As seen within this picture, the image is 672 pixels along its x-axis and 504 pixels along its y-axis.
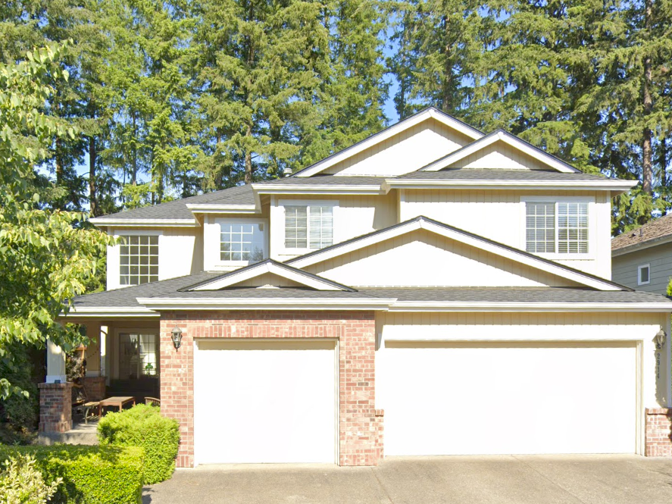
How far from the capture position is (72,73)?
35.7 m

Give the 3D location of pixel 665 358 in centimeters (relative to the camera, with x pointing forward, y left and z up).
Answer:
(1345, -658, -212)

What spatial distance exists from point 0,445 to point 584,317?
10.9m

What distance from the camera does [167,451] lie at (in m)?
11.9

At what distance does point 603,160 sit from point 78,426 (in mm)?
29929

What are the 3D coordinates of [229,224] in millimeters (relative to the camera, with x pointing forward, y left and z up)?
(19334, 2986, 764)

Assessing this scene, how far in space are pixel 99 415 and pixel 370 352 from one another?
29.0 ft

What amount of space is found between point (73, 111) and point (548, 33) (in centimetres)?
2479

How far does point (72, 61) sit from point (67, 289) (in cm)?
2880

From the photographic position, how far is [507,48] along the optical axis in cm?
3531

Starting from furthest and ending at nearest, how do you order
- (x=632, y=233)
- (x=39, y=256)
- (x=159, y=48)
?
(x=159, y=48)
(x=632, y=233)
(x=39, y=256)

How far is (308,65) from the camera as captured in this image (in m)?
36.0

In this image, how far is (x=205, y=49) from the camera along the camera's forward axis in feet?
119

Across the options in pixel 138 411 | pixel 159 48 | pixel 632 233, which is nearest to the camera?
pixel 138 411

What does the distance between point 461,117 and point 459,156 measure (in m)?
19.7

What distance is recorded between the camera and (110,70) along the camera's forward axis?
32.7 meters

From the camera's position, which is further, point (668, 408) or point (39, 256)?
point (668, 408)

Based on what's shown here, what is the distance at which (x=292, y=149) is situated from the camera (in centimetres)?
3282

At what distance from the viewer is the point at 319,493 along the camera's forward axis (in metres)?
11.0

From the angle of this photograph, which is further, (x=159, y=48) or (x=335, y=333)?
(x=159, y=48)

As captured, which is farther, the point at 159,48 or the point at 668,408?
the point at 159,48

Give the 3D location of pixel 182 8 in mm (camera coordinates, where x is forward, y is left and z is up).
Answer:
(37665, 8356, 13235)

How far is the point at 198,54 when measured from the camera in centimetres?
3483
